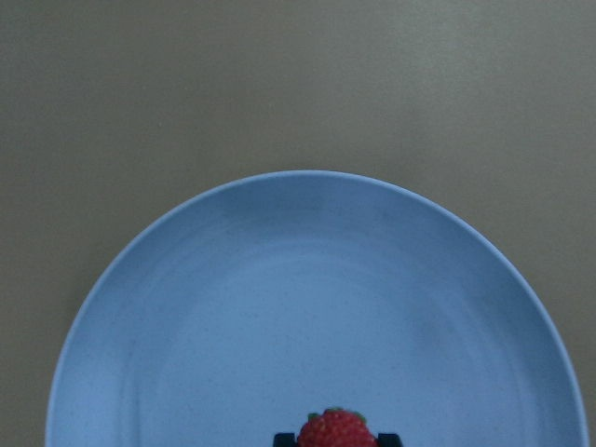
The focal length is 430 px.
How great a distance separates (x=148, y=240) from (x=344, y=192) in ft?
0.30

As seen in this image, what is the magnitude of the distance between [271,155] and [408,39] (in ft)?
0.32

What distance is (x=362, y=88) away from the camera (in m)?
0.23

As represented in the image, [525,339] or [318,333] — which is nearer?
[525,339]

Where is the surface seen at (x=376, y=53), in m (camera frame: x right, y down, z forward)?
(0.041, -0.090, 0.230)

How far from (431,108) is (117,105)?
16.9 centimetres

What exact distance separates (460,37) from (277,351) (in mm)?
188

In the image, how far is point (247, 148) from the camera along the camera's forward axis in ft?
0.75

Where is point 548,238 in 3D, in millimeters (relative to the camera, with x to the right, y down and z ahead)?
(121, 8, 210)

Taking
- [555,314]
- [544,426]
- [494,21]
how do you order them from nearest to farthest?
[544,426] → [555,314] → [494,21]

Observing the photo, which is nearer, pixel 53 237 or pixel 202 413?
pixel 202 413

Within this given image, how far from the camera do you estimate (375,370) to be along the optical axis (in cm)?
20.4

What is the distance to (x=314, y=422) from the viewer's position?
0.15m

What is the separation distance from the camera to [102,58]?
24.1 centimetres

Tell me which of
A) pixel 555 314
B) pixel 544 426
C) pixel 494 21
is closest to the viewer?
pixel 544 426

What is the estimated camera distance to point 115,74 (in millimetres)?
239

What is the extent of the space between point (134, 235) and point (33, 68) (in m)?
0.12

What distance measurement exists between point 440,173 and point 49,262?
208mm

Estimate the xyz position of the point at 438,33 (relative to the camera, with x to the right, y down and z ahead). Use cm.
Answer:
(7.4, -10.1, 22.9)

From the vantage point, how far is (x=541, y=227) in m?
0.21

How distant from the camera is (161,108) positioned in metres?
0.23

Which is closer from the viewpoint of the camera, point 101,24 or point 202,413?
point 202,413

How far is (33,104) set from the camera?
240mm
